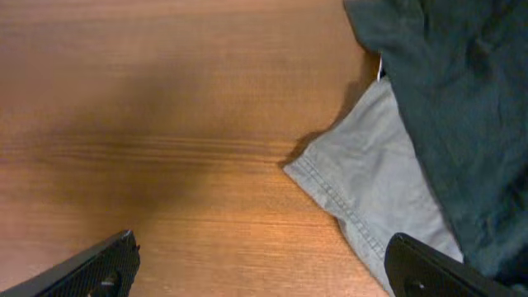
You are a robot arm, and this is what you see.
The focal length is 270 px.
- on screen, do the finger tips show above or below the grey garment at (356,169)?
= below
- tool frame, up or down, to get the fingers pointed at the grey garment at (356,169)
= down
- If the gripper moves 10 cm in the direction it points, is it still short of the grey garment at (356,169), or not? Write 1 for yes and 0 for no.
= 1
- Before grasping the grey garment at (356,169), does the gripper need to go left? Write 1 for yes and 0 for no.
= 0
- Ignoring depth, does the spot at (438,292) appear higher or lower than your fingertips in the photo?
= lower
